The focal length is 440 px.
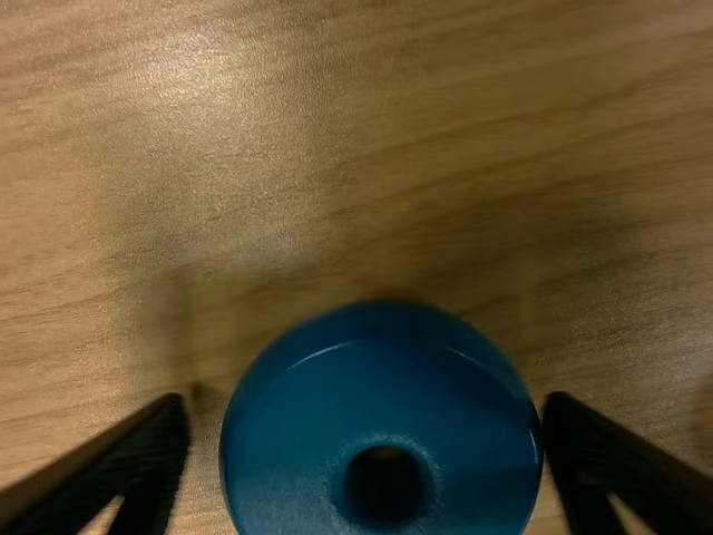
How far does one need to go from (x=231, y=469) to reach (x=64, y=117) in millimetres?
75

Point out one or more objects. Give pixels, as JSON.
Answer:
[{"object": "dark blue ring", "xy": [302, 447]}]

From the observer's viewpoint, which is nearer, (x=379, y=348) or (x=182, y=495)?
(x=379, y=348)

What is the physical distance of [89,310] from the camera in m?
0.09

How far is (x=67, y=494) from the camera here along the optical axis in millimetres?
57

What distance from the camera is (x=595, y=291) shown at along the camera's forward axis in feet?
0.32

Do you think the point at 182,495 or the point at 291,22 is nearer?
the point at 291,22

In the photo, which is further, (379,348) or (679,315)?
(679,315)

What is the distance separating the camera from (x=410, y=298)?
0.10 metres

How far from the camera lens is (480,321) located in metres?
0.10

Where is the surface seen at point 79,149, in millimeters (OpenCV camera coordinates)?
(-56, -23, 86)

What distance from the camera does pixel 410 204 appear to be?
0.296 ft

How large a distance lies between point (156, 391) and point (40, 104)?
63 mm

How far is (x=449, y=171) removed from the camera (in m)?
0.09

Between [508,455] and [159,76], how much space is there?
3.87 inches

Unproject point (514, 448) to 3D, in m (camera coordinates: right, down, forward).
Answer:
(0.029, 0.034, 0.082)

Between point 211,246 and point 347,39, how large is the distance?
4.9 centimetres

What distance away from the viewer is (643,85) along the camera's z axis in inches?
3.40
